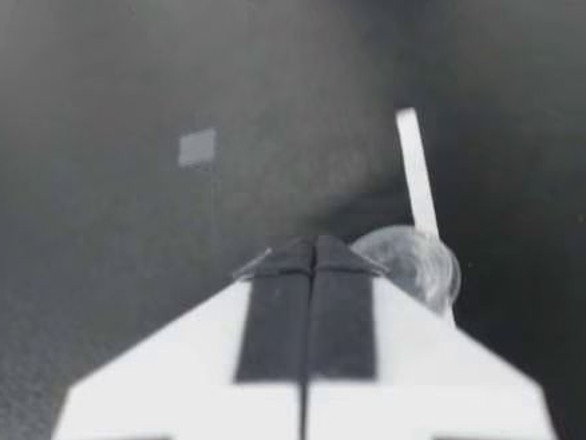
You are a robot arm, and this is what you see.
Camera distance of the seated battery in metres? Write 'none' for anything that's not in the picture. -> none
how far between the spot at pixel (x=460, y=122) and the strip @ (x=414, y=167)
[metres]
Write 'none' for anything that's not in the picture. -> 0.033 m
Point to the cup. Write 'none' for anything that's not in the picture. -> (x=419, y=266)
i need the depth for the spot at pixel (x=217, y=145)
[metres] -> 0.429 m
